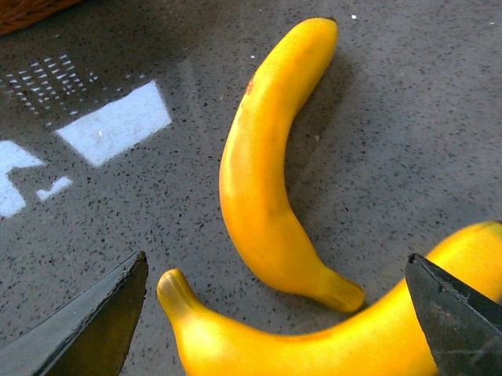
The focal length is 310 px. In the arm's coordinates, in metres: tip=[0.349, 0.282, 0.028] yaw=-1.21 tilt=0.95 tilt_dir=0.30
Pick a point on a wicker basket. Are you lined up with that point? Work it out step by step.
Wicker basket: pixel (18, 13)
Where the gripper would land if lowered vertically: (253, 290)
Gap right in the image ≈ -0.163 m
Gap up in the image ≈ 0.172 m
Image right, in the arm's axes = (cos(yaw), sin(yaw)) = (cos(-1.21), sin(-1.21)) = (0.353, -0.936)
Image up, in the arm's axes = (-sin(yaw), cos(yaw)) = (0.936, 0.353)
Move = gap right × image right + gap up × image up = -0.163 × (0.353, -0.936) + 0.172 × (0.936, 0.353) = (0.103, 0.213) m
Goal = tip + move = (0.349, 0.282) + (0.103, 0.213) = (0.452, 0.495) m
Length of the move = √(0.103² + 0.213²) = 0.237 m
Lined up (within 0.02 m)? 0.237 ≥ 0.02, so no
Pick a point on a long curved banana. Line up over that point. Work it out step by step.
Long curved banana: pixel (380, 342)
Where the gripper would land if lowered vertically: (253, 290)
Gap right in the image ≈ 0.053 m
Gap up in the image ≈ -0.026 m
Image right, in the arm's axes = (cos(yaw), sin(yaw)) = (cos(-1.21), sin(-1.21)) = (0.353, -0.936)
Image up, in the arm's axes = (-sin(yaw), cos(yaw)) = (0.936, 0.353)
Move = gap right × image right + gap up × image up = 0.053 × (0.353, -0.936) + (-0.026) × (0.936, 0.353) = (-0.006, -0.059) m
Goal = tip + move = (0.349, 0.282) + (-0.006, -0.059) = (0.343, 0.223) m
Length of the move = √((-0.006)² + (-0.059)²) = 0.059 m
Lined up before the move (within 0.02 m)? 0.059 ≥ 0.02, so no
